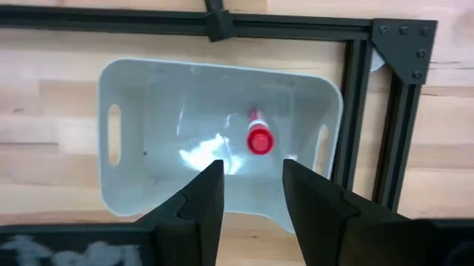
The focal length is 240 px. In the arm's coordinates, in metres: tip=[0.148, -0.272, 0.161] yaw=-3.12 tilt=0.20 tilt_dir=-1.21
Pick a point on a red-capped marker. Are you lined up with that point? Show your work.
Red-capped marker: pixel (258, 139)
Going straight down, the gripper lands at: (257, 148)
Gap right in the image ~ 0.001 m
Gap up in the image ~ 0.006 m
Image right, in the arm's axes = (cos(yaw), sin(yaw)) = (cos(-3.12), sin(-3.12)) = (-1.000, -0.022)
Image up, in the arm's axes = (-sin(yaw), cos(yaw)) = (0.022, -1.000)
Move = gap right * image right + gap up * image up = 0.001 * (-1.000, -0.022) + 0.006 * (0.022, -1.000) = (-0.001, -0.006) m
Target = tip + move = (0.148, -0.272) + (-0.001, -0.006) = (0.147, -0.278) m
Length of the move = sqrt((-0.001)**2 + (-0.006)**2) = 0.006 m
Lined up (within 0.02 m)? 0.006 < 0.02, so yes
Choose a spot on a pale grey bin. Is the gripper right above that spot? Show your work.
Pale grey bin: pixel (133, 88)
Going straight down, the gripper lands at: (257, 148)
Gap right in the image ~ -0.123 m
Gap up in the image ~ 0.039 m
Image right, in the arm's axes = (cos(yaw), sin(yaw)) = (cos(-3.12), sin(-3.12)) = (-1.000, -0.022)
Image up, in the arm's axes = (-sin(yaw), cos(yaw)) = (0.022, -1.000)
Move = gap right * image right + gap up * image up = -0.123 * (-1.000, -0.022) + 0.039 * (0.022, -1.000) = (0.124, -0.036) m
Target = tip + move = (0.148, -0.272) + (0.124, -0.036) = (0.272, -0.308) m
Length of the move = sqrt(0.124**2 + (-0.036)**2) = 0.129 m
Lined up (within 0.02 m)? 0.129 >= 0.02, so no
